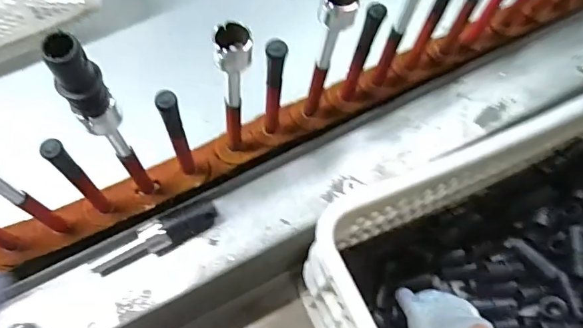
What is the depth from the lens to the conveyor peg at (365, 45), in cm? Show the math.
Edge pixels: (379, 3), (347, 101)
Actual span across the view ≈ 11.4 cm
Span in the image = √((379 − 347)² + (101 − 3)²) = 103 px
Focal length ≈ 450 px
Distance = focal length × actual span / span in the image = 450 × 11.4 / 103 = 49.8 cm
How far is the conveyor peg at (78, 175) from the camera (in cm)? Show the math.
Edge pixels: (43, 141), (112, 210)
Actual span across the view ≈ 9.5 cm
Span in the image = √((112 − 43)² + (210 − 141)²) = 98 px
Distance = focal length × actual span / span in the image = 450 × 9.5 / 98 = 43.6 cm
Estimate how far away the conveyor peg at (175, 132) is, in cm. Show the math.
Edge pixels: (161, 90), (195, 173)
Actual span across the view ≈ 8.8 cm
Span in the image = √((195 − 161)² + (173 − 90)²) = 90 px
Distance = focal length × actual span / span in the image = 450 × 8.8 / 90 = 44.0 cm
